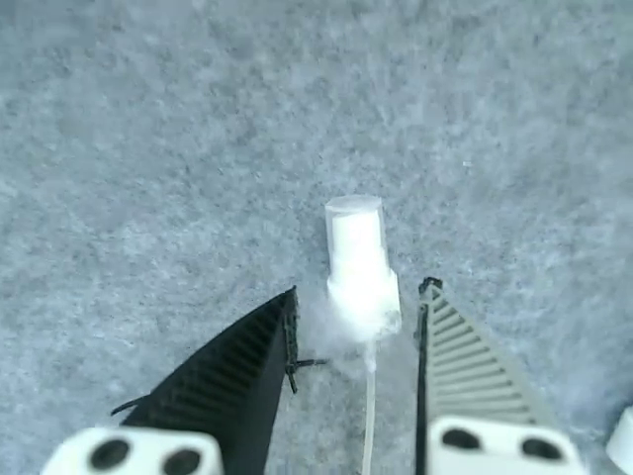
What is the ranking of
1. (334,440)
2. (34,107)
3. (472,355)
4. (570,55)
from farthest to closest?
(334,440), (34,107), (570,55), (472,355)

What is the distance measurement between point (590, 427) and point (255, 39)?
0.573 feet

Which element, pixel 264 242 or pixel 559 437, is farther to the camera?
pixel 264 242

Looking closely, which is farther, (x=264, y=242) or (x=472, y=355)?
(x=264, y=242)

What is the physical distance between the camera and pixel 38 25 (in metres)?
0.13

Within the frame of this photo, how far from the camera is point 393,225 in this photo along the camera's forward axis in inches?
5.66

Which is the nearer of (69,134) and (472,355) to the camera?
(472,355)

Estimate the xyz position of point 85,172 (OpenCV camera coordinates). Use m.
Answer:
(-0.076, -0.021, 0.148)

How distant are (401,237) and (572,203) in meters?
0.05

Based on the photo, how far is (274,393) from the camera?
11.1 cm

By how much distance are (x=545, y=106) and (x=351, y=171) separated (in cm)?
5.8

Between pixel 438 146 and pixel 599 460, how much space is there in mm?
135

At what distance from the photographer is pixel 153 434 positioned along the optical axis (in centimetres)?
7.7

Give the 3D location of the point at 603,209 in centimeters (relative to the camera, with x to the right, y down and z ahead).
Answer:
(8.7, -0.8, 13.5)

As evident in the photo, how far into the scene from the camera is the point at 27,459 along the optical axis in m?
0.20

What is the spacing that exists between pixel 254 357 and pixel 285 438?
0.09 m

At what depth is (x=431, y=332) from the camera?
0.343ft

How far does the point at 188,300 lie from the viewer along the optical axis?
0.531 ft

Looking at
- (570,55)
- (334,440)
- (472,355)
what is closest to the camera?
(472,355)

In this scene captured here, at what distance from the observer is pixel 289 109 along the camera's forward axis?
134 millimetres

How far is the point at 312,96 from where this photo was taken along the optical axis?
0.433 feet

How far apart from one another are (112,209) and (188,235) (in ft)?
0.09

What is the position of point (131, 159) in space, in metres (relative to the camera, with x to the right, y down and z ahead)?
(-0.060, -0.025, 0.145)
